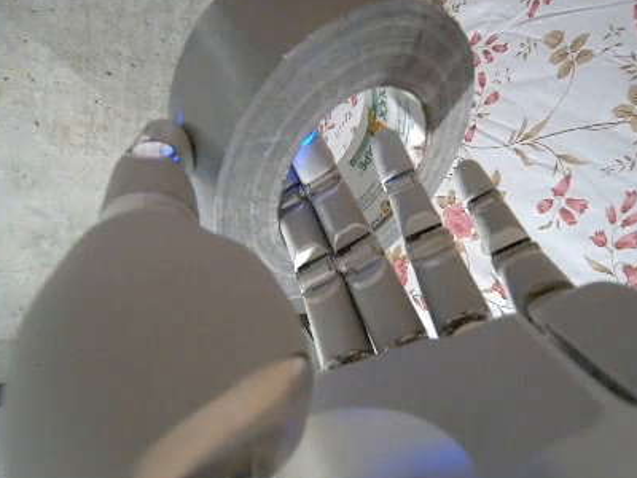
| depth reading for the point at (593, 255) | 41.0 centimetres |
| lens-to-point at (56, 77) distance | 79.2 centimetres |
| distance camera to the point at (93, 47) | 79.9 centimetres |
